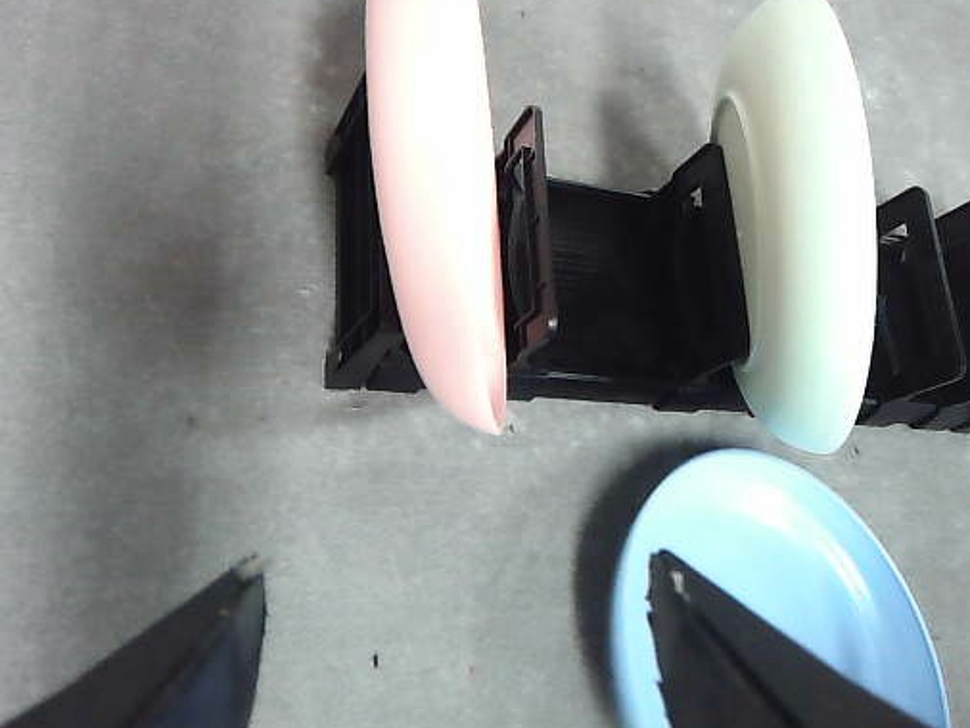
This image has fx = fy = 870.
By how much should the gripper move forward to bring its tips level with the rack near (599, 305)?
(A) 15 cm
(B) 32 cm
B
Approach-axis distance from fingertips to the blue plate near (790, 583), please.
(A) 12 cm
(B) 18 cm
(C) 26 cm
C
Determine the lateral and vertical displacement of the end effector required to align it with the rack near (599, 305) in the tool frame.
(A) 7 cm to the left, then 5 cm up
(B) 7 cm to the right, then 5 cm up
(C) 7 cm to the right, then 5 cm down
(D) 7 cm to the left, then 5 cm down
C
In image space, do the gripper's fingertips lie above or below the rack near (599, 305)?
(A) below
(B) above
A
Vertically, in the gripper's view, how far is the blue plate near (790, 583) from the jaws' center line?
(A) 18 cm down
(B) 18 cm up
A
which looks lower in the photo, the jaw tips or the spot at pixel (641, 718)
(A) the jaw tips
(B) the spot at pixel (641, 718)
B
